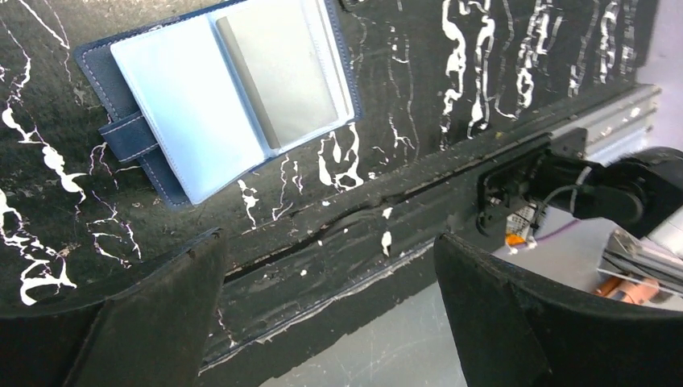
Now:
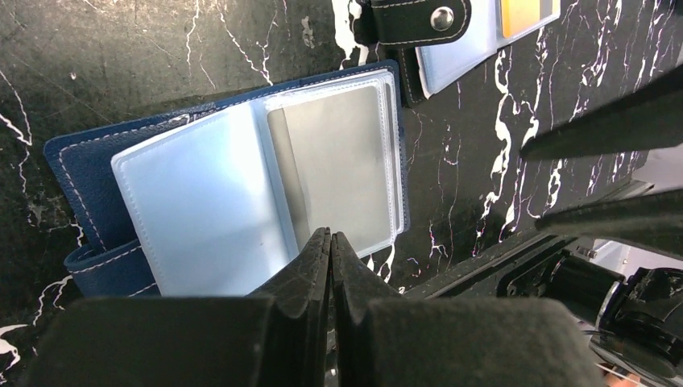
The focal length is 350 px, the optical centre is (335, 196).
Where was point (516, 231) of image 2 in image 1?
[490, 130]
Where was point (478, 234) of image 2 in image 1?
[443, 129]
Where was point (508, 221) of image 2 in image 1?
[476, 118]
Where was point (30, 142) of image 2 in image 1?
[68, 46]
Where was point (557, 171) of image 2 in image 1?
[526, 70]
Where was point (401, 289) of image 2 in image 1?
[371, 175]
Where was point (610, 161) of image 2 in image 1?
[594, 60]
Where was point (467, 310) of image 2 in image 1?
on the gripper
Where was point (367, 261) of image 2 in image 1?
[332, 146]
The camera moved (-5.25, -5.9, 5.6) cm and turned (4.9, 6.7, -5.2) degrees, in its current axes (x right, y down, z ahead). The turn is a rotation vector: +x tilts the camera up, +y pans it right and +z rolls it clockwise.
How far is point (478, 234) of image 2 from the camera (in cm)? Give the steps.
Match in image 1: (443, 129)
Lens distortion: small
With the camera's turn undone = (443, 129) rotated by (-4.9, -6.7, 5.2) degrees = (403, 169)
Disparity in x = 403 - 478 = -75 px
Pixels from centre = 403 - 335 = 68 px
Depth = (focal length · move right - pixels from centre · move ahead) / disparity = (350 · (-5.25) - 68 · 5.6) / (-75) = (-1837.5 - 380.8) / (-75) = -2218.3 / (-75) = 29.6 cm
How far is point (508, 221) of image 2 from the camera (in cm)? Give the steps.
Match in image 1: (476, 118)
Lens distortion: small
With the camera's turn undone = (476, 118) rotated by (-4.9, -6.7, 5.2) degrees = (434, 162)
Disparity in x = 434 - 508 = -74 px
Pixels from centre = 434 - 335 = 99 px
Depth = (focal length · move right - pixels from centre · move ahead) / disparity = (350 · (-5.25) - 99 · 5.6) / (-74) = (-1837.5 - 554.4) / (-74) = -2391.9 / (-74) = 32.3 cm
